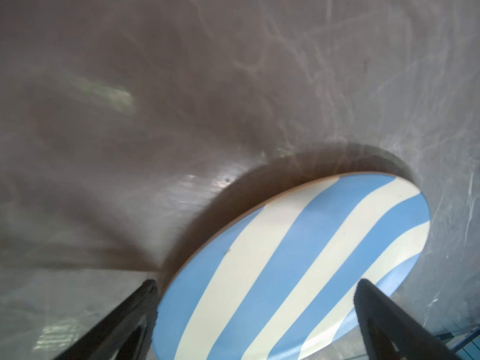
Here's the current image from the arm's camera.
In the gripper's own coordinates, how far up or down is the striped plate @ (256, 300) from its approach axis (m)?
down 0.040
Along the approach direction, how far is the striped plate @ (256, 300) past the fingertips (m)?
0.022
